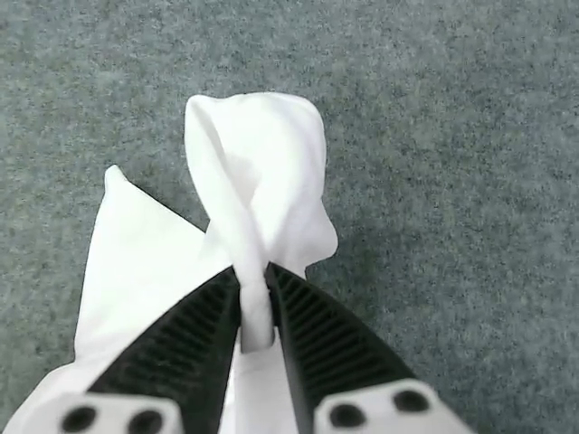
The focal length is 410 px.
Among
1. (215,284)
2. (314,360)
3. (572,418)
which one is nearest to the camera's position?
(314,360)

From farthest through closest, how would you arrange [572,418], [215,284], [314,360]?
[572,418], [215,284], [314,360]

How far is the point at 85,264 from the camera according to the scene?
22.6 cm

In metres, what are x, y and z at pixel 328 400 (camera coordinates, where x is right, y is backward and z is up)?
(0.008, -0.077, -0.036)

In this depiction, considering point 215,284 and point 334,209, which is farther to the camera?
point 334,209

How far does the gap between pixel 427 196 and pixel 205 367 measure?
0.178 metres

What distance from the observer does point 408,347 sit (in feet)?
0.730

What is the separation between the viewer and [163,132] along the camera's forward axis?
0.236 m

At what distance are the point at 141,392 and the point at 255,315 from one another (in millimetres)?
49

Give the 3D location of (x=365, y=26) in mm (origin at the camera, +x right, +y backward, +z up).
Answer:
(48, -244, 109)

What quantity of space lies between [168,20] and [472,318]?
243 millimetres

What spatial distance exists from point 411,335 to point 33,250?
211 millimetres

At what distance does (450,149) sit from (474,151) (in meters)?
0.014

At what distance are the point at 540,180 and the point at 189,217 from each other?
20.0cm

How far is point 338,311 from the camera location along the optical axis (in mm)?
108

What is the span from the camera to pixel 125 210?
222mm

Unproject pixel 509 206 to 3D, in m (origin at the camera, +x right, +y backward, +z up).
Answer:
(0.127, -0.233, 0.002)

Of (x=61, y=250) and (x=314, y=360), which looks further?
(x=61, y=250)

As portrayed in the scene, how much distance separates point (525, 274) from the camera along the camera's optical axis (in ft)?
0.749

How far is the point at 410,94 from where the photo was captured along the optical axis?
0.240 m

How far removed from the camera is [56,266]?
226 millimetres

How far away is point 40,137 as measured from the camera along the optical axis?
235mm

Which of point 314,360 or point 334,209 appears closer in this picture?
point 314,360
